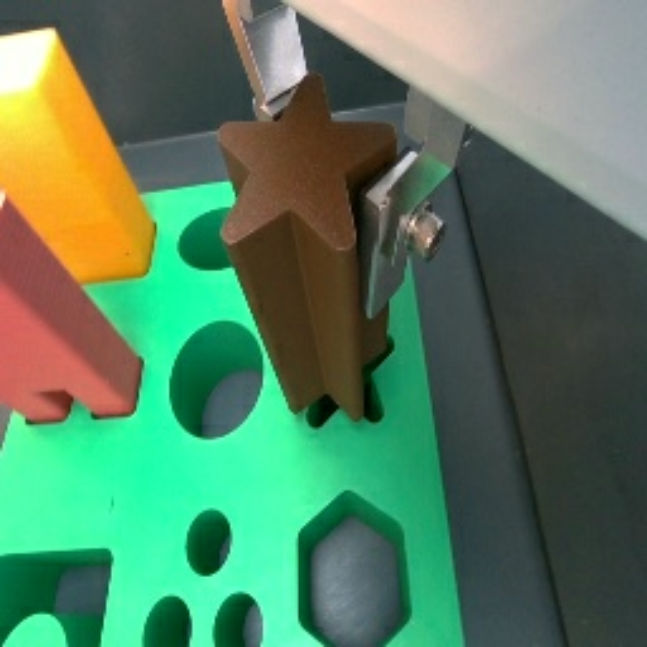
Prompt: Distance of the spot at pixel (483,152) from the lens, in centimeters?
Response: 29.0 cm.

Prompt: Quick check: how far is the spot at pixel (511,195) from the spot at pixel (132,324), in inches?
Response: 9.9 in.

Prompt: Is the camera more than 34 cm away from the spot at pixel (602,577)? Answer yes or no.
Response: No.

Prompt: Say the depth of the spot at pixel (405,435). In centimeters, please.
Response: 19.2 cm.

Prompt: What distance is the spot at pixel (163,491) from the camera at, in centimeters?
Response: 19.4 cm.

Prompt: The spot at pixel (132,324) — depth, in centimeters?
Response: 23.3 cm.

